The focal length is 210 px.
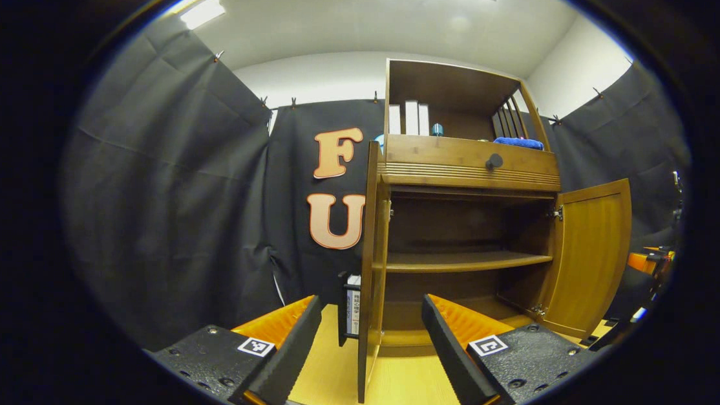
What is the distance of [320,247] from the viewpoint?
36.3 cm

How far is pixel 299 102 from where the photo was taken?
430 millimetres

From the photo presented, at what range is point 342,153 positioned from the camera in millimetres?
357

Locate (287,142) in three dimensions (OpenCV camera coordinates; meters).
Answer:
(-0.143, -0.131, 0.373)

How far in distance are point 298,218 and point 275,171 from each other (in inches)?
4.39

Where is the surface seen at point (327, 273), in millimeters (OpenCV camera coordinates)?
(-63, 153, 367)

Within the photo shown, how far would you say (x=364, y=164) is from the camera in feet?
1.156

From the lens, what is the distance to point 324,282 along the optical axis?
1.211 feet

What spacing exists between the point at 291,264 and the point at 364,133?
12.19 inches

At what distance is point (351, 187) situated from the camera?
0.354 m

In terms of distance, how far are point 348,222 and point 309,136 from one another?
0.197 metres

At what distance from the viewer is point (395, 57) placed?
0.449 metres

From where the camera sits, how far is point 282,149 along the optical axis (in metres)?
0.371

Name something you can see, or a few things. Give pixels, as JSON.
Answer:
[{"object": "black stand", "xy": [342, 314]}, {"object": "pale wood floor", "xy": [407, 380]}, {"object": "blue cloth", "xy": [519, 143]}, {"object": "bare shelf", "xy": [465, 260]}, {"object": "wooden shoe cabinet", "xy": [470, 167]}]

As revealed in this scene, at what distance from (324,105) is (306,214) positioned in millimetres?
249
